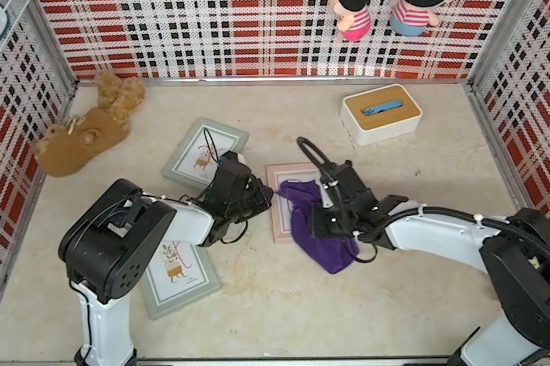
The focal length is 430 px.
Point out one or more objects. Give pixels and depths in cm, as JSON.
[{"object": "brown plush toy", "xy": [68, 146], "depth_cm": 98.1}]
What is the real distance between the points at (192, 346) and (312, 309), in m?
0.240
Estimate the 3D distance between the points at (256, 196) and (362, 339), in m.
0.336
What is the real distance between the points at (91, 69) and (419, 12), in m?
0.905
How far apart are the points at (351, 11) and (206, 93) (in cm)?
46.9
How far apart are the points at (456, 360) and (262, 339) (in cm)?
33.5
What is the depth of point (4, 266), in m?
0.947
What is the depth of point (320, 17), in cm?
114.0
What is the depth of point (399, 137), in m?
1.101
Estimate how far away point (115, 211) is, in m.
0.543
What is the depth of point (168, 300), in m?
0.835
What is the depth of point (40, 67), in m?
1.142
